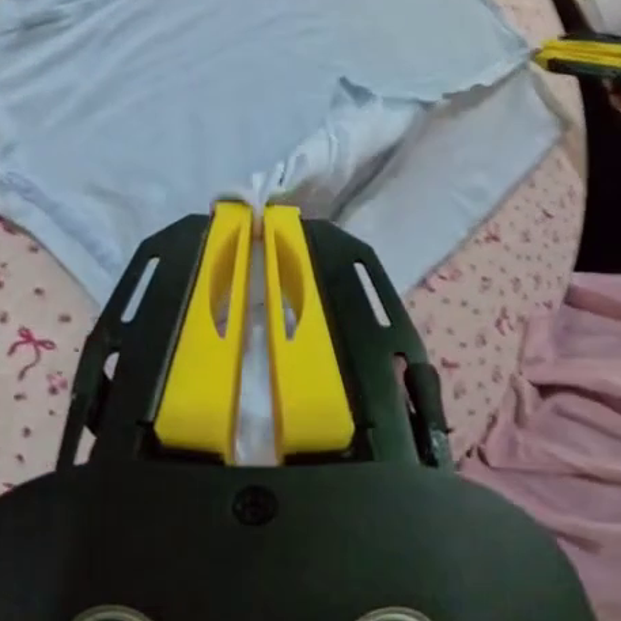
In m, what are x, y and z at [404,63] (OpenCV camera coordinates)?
(0.088, -0.205, 0.278)

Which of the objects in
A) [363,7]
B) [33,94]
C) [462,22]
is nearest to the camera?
[33,94]

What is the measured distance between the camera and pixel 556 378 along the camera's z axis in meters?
0.343

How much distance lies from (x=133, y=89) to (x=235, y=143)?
7.4 centimetres

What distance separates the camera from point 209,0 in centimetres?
20.2

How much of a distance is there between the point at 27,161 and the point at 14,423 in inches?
6.05

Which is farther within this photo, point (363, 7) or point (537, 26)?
point (537, 26)

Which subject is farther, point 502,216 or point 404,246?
point 502,216

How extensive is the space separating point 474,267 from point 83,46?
34.5 cm

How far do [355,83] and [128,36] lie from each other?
172 mm

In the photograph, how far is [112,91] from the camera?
18.2 cm

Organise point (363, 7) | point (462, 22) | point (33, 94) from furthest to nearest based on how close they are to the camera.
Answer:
point (462, 22)
point (363, 7)
point (33, 94)

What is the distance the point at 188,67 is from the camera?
0.202 metres

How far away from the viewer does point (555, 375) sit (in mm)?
344

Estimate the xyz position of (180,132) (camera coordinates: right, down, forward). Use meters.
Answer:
(-0.078, -0.106, 0.204)

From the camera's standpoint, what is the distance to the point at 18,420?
0.178 m

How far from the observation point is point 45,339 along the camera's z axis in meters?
0.182

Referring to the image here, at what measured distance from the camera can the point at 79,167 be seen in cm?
18.0

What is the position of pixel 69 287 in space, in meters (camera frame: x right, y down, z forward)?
(-0.132, -0.007, 0.186)

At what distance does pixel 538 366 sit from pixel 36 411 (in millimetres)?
418

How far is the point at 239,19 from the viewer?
214mm

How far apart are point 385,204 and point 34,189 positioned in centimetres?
23.4

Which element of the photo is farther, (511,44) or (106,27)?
(511,44)
